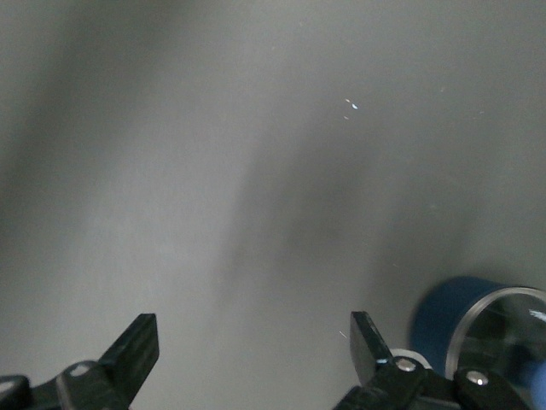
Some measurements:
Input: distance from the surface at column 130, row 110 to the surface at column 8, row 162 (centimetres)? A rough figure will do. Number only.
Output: 14
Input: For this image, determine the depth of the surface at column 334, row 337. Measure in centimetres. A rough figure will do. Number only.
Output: 41
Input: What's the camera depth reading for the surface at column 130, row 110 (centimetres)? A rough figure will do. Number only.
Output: 37
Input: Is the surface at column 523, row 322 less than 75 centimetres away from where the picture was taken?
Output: yes
